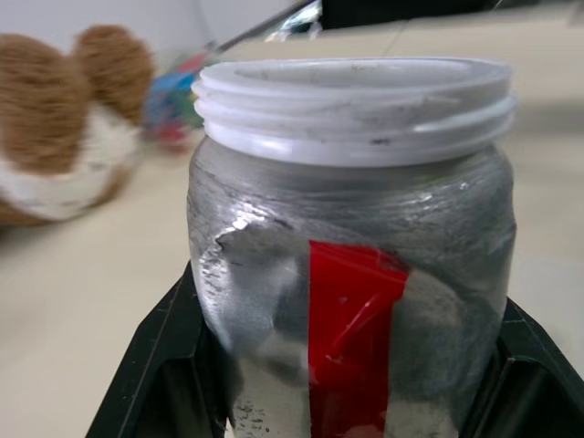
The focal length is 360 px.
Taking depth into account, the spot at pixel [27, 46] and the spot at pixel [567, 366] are 30.9 cm apart.
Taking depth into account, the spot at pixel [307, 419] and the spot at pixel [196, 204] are 4.1 cm apart.
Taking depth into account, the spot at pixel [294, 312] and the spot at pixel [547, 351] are 4.4 cm apart.
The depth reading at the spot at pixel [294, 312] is 5.5 cm.
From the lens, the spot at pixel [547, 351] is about 6.0 cm away.
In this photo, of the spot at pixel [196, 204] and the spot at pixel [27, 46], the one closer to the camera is the spot at pixel [196, 204].
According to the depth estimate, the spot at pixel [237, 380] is 6.2 cm from the camera.
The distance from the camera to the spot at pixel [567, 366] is 5.8 cm.
